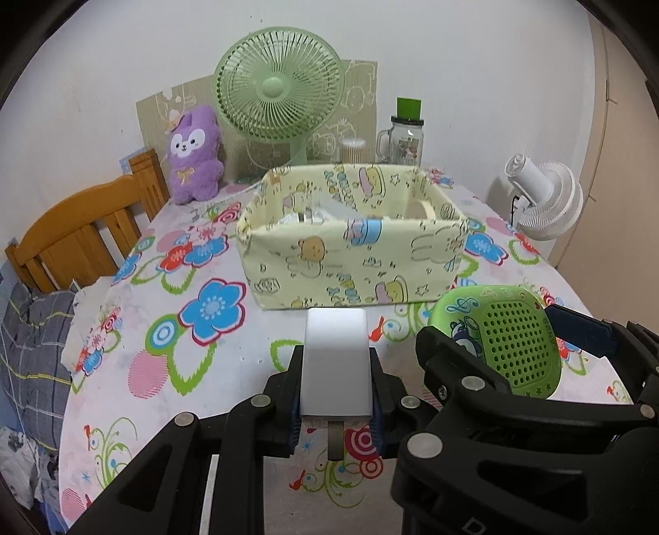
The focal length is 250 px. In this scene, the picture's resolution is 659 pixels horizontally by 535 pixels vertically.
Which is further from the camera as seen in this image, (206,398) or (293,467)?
(206,398)

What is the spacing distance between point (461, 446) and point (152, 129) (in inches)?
29.08

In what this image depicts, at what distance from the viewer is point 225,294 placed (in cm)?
27.6

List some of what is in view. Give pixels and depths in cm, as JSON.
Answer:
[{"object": "table", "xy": [124, 371], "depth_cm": 19.6}]

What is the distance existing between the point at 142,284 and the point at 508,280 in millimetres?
508

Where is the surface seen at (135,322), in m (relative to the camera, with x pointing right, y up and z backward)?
(-0.246, -0.043, -0.246)

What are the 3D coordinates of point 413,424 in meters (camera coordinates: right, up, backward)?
(0.024, -0.041, -0.065)

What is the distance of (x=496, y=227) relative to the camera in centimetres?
37.1

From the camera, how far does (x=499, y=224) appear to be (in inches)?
15.06

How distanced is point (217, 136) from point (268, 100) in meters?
0.210

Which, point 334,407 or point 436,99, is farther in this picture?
point 436,99

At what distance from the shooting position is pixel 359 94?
480mm

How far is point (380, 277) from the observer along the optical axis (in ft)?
0.723

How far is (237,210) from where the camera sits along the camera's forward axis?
42.9cm

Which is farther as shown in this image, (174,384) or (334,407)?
(174,384)

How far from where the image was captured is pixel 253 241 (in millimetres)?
188

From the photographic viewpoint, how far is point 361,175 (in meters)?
0.300

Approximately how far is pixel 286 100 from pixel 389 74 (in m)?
0.348
